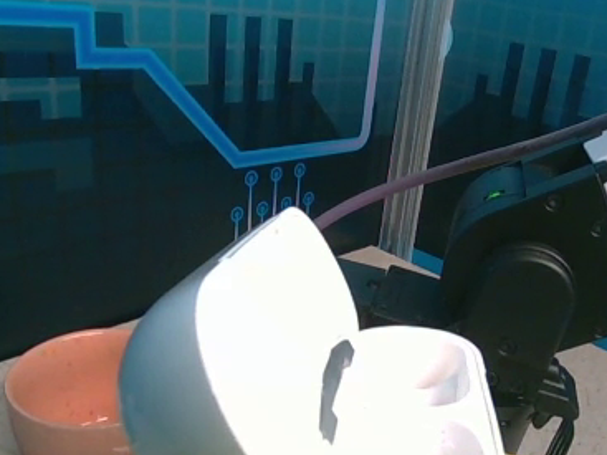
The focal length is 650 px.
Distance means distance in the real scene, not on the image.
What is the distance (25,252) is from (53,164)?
0.259 feet

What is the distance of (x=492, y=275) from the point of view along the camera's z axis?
7.97 inches

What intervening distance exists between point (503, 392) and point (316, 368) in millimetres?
179

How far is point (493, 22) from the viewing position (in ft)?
2.562

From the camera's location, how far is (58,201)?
59.1 cm

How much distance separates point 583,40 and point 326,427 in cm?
74.8

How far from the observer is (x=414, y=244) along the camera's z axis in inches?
36.75

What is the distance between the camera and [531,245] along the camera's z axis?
0.204 m

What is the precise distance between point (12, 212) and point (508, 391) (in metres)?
0.467

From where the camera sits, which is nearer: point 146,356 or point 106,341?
point 146,356

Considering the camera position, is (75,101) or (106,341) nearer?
(106,341)

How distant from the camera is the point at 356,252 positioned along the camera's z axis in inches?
34.93

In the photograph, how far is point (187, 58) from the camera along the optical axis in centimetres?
63.6

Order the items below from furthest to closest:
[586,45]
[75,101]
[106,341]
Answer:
[586,45] → [75,101] → [106,341]

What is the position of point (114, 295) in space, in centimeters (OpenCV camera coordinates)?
(-18.3, 6.8, 65.9)

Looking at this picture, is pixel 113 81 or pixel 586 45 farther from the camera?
pixel 586 45

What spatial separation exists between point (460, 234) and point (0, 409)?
0.446 metres

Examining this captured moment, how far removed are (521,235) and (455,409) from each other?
149 mm

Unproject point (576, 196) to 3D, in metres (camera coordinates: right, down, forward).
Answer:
(0.088, -0.010, 0.199)

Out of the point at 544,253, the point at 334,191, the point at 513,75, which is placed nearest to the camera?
the point at 544,253

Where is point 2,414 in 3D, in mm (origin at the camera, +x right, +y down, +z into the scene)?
(-230, 145, 521)

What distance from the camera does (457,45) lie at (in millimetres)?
823

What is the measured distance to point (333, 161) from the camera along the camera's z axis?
2.686 ft
